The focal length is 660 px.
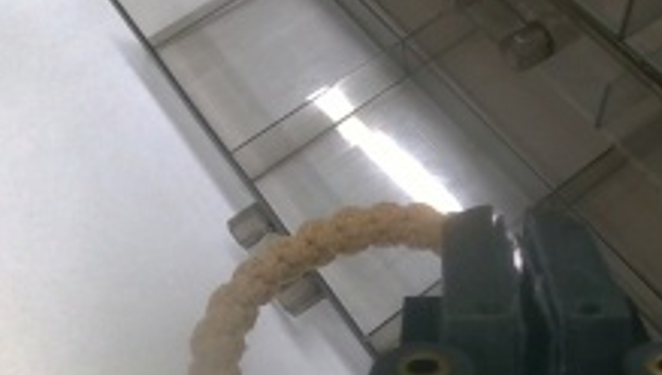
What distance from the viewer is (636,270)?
17.2cm

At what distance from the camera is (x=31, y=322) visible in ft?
0.690

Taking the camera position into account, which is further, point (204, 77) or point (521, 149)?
point (204, 77)

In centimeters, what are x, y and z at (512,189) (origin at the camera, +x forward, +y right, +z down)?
(19.8, 5.6, 0.0)

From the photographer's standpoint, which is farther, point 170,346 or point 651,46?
point 170,346

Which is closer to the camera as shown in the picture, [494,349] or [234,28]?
[494,349]

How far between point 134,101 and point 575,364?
0.676 ft

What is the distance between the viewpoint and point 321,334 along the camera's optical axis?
0.188m

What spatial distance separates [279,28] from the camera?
0.819 feet

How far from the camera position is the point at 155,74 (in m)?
0.250

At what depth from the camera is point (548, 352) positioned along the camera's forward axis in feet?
0.239

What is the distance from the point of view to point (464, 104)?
0.709 ft

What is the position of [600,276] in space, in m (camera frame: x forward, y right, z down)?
(0.075, 0.032, 0.011)

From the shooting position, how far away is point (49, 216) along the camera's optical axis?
0.228m

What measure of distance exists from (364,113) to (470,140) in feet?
0.122

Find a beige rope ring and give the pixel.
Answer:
(267, 297)

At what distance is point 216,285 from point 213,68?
84 mm

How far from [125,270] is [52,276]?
0.075 feet
